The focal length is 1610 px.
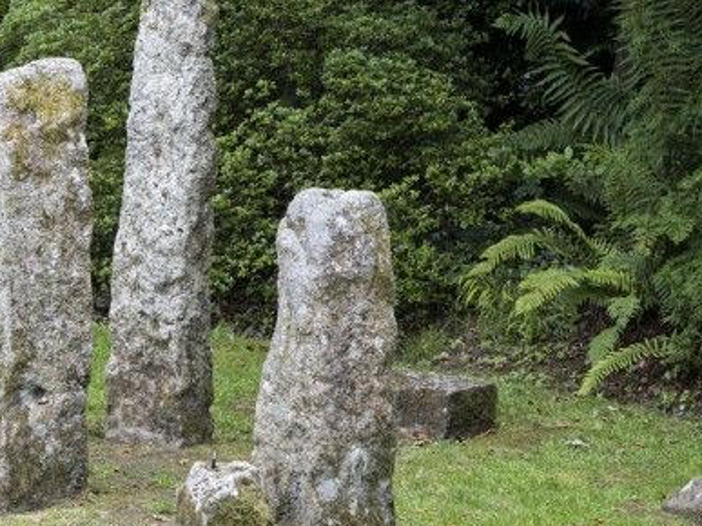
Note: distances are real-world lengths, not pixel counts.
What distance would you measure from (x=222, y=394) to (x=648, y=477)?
9.85 feet

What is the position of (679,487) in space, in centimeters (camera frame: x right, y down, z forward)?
(184, 126, 927)

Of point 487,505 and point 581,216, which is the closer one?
point 487,505

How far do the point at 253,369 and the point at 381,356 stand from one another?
183 inches

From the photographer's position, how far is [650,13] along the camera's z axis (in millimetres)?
12280

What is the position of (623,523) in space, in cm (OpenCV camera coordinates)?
(139, 133, 843)

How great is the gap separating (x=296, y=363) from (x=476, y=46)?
9.25m

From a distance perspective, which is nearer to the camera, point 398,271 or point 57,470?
point 57,470

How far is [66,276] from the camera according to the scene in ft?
26.1

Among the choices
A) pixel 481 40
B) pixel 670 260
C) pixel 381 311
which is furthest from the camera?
pixel 481 40

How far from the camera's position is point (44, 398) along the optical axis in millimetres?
7909

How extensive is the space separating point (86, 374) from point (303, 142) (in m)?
5.10

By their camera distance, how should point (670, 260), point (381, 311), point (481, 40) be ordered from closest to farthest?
point (381, 311), point (670, 260), point (481, 40)

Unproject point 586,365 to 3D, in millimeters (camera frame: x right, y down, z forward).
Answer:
(1731, 752, 12052)

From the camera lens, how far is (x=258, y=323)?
13254 mm

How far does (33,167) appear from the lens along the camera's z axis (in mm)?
7894

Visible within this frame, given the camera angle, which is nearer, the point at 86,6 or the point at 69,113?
the point at 69,113

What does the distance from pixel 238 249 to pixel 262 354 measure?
1.00 m

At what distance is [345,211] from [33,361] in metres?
1.79

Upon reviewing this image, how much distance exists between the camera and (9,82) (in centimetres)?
794

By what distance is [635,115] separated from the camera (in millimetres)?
13271

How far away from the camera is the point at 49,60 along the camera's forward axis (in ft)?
26.7

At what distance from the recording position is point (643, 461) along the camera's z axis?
9.89 meters
